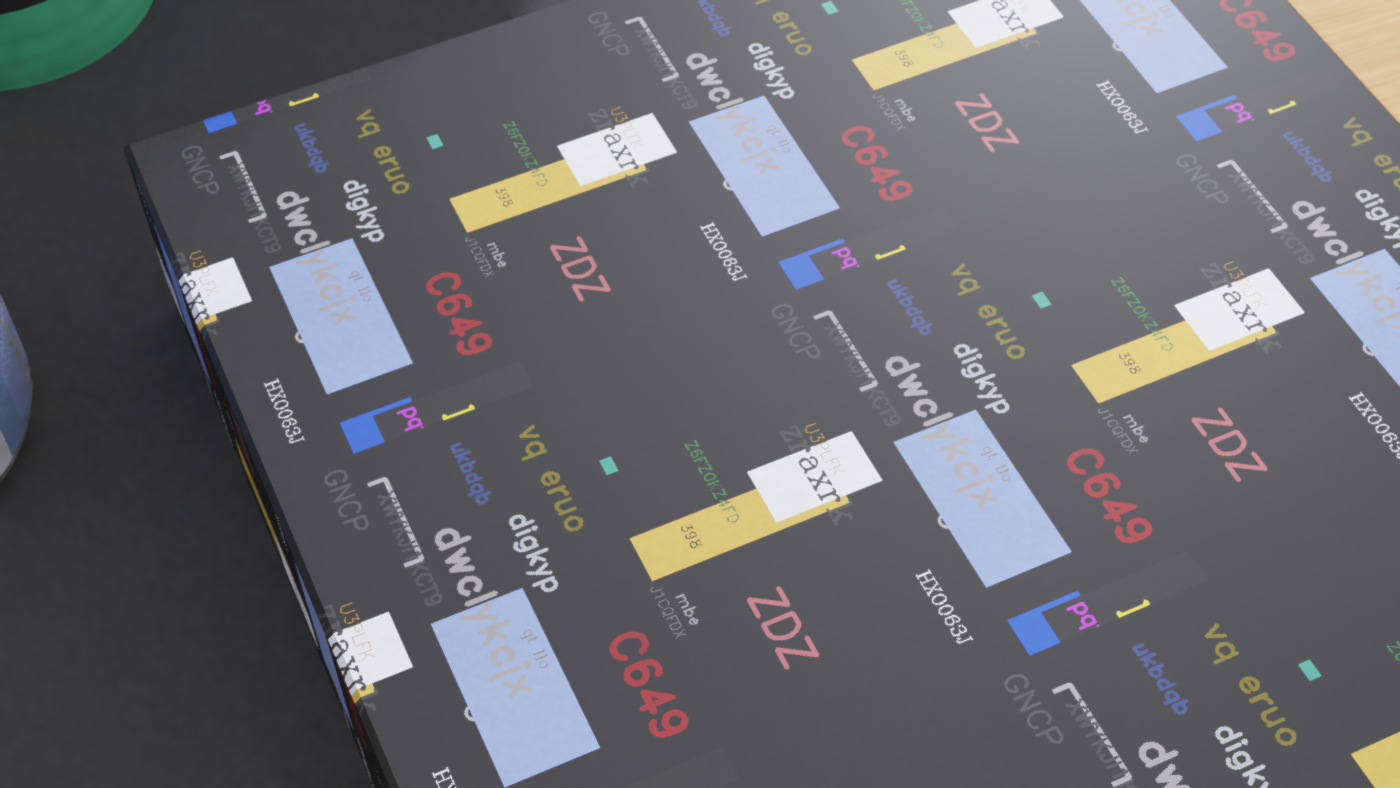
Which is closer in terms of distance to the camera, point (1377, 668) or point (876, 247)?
point (1377, 668)

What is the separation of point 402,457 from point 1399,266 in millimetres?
122

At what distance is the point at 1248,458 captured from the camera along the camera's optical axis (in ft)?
0.835

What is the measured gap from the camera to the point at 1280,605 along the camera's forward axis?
0.796ft

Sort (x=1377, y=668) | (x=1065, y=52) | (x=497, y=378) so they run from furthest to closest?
(x=1065, y=52) → (x=497, y=378) → (x=1377, y=668)

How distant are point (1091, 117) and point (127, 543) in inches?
5.37

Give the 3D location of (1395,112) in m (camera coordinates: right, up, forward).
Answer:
(0.380, 0.154, 1.221)

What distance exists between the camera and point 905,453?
10.08 inches

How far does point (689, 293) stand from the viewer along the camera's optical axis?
271 millimetres

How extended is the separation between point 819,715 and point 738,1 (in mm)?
110

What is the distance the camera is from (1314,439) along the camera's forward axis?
0.840ft

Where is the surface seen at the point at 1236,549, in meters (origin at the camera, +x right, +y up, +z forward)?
(0.059, -0.017, 0.247)

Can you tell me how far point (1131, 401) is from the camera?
260mm

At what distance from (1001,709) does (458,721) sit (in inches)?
2.25

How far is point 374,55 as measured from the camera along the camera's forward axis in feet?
1.133

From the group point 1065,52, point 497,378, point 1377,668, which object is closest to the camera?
point 1377,668

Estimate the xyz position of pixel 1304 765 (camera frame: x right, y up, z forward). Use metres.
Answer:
(0.062, -0.038, 0.231)

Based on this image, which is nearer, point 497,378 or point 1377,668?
point 1377,668

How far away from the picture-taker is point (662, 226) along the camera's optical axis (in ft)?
0.912

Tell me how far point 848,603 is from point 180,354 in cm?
11.4

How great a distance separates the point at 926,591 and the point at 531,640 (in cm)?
4.3

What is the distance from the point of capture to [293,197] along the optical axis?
0.926 ft
